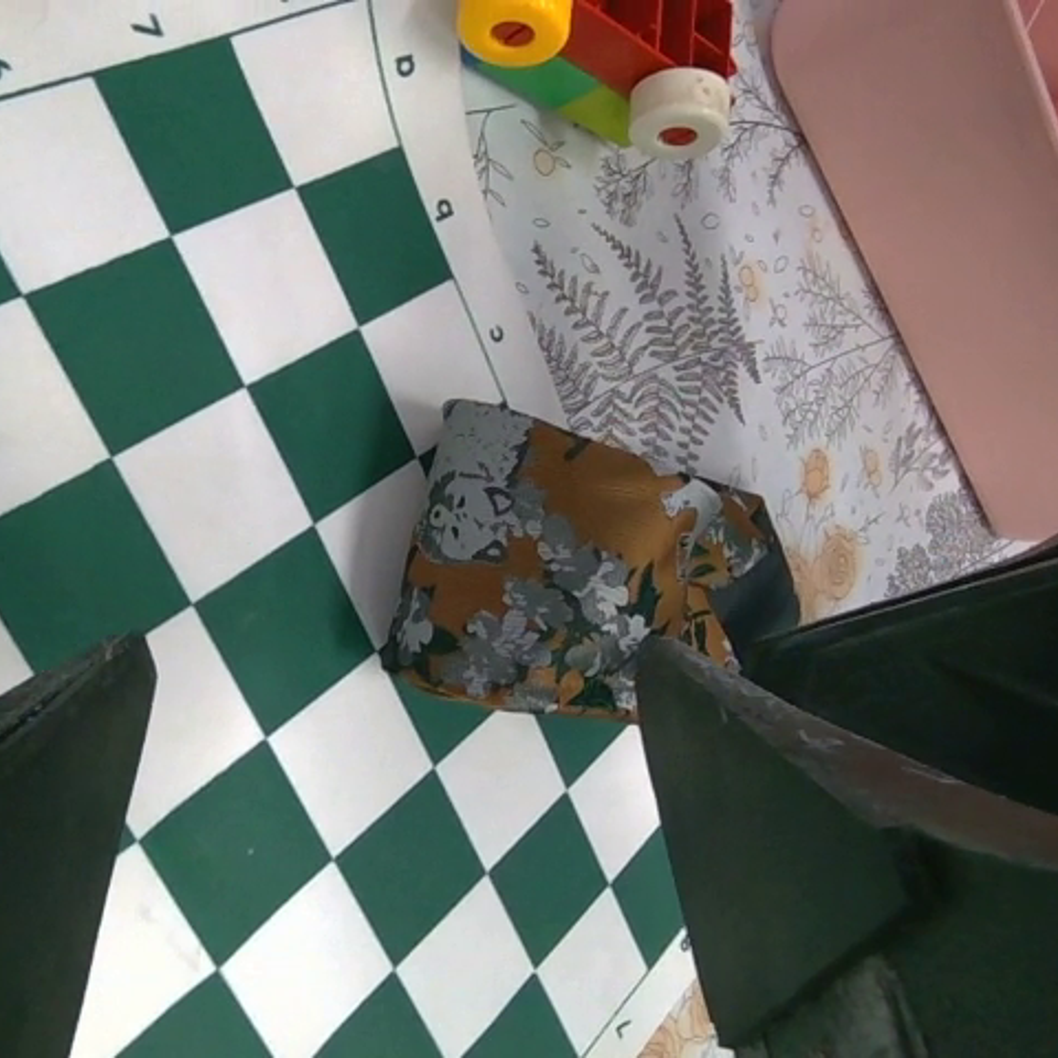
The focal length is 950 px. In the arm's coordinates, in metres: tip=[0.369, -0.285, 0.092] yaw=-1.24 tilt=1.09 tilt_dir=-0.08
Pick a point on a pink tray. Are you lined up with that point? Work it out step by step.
Pink tray: at (1039, 148)
Spot straight below the gripper: (175, 643)
Gap right in the picture ≈ 0.268 m
Gap up in the picture ≈ 0.164 m
Picture right, in the arm's axes = (cos(yaw), sin(yaw)) = (cos(-1.24), sin(-1.24)) = (0.325, -0.946)
Picture up, in the arm's axes = (-sin(yaw), cos(yaw)) = (0.946, 0.325)
Move = gap right × picture right + gap up × picture up = 0.268 × (0.325, -0.946) + 0.164 × (0.946, 0.325) = (0.242, -0.200) m
New position = tip + move = (0.369, -0.285) + (0.242, -0.200) = (0.611, -0.485) m
Length of the move = √(0.242² + (-0.200)²) = 0.314 m
Lined up (within 0.02 m)? 0.314 ≥ 0.02, so no
